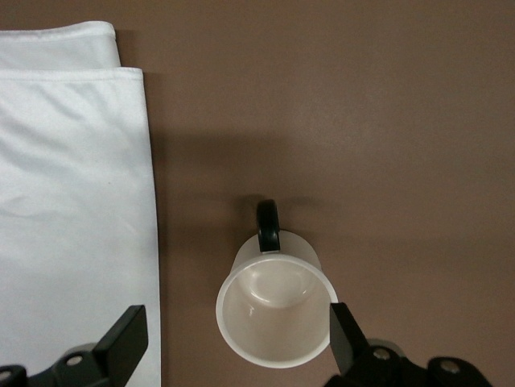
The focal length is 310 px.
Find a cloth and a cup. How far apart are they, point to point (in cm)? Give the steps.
Cloth: pixel (79, 225), depth ≈ 32.2 cm
Cup: pixel (276, 294), depth ≈ 32.4 cm
Gap in the image plane ≈ 21.7 cm
Depth gap = 32.4 - 32.2 = 0.2 cm
Total distance = sqrt(gap in the image plane^2 + depth gap^2) = sqrt(21.7^2 + 0.2^2) = 21.7 cm
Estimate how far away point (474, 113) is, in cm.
28.3
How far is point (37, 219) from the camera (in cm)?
32.3
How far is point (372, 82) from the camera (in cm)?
28.3
